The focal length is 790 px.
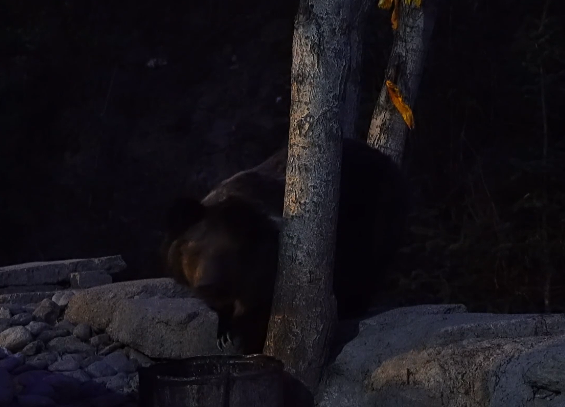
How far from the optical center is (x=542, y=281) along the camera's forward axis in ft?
22.0

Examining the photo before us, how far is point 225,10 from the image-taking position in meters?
9.45

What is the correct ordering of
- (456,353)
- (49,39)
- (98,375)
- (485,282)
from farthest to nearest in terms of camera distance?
1. (49,39)
2. (485,282)
3. (98,375)
4. (456,353)

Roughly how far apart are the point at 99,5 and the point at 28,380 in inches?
254

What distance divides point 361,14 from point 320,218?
64.5 inches

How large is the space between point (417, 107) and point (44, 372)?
4781 millimetres

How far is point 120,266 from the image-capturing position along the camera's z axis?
19.8ft

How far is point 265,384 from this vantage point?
2.91 m

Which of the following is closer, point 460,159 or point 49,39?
point 460,159

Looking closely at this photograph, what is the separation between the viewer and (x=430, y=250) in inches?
263

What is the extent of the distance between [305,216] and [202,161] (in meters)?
6.04

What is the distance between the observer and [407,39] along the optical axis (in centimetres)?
509

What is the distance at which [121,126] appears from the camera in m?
9.41

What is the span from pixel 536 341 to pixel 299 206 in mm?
1045

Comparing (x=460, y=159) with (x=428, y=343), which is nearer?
(x=428, y=343)

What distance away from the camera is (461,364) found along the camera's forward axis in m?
2.75

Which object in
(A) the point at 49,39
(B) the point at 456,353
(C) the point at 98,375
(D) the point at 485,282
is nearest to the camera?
(B) the point at 456,353

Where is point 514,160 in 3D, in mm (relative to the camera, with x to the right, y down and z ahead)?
(1840, -341, 6246)

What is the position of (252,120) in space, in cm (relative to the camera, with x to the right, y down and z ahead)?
(-35, -94, 897)

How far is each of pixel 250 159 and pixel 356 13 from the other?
224 inches

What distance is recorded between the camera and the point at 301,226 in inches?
125

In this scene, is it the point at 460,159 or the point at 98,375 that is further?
the point at 460,159

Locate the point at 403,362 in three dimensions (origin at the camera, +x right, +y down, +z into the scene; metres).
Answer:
(0.46, 0.60, 2.98)
